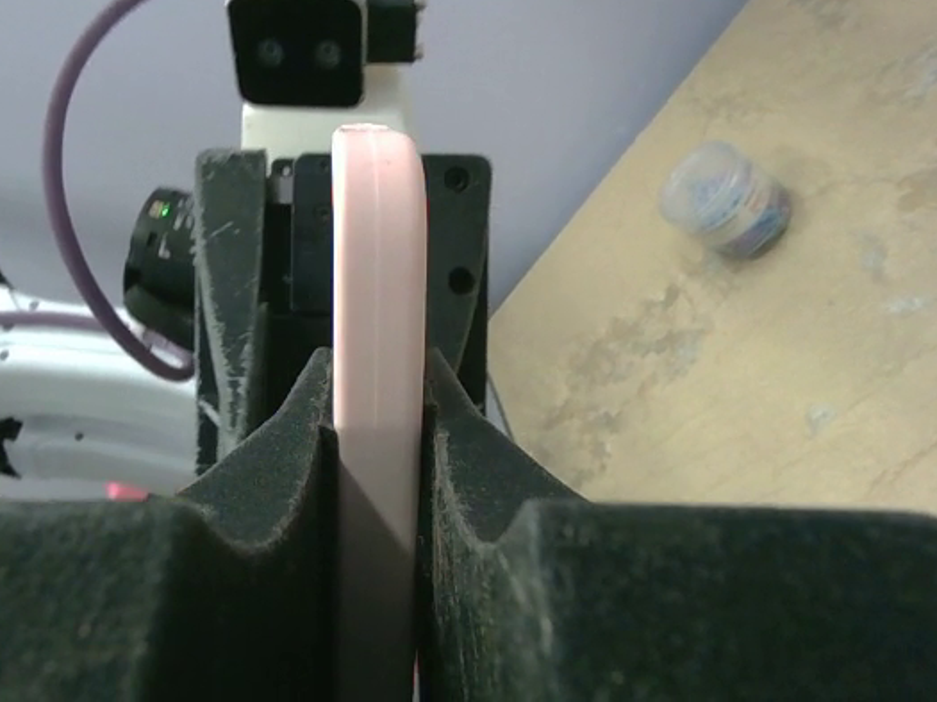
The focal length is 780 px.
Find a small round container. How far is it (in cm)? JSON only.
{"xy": [721, 200], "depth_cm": 45.4}
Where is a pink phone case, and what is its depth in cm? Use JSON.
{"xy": [375, 158], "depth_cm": 9.8}
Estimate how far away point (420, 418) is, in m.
0.099
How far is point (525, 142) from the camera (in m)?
0.694
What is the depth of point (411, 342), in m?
0.099
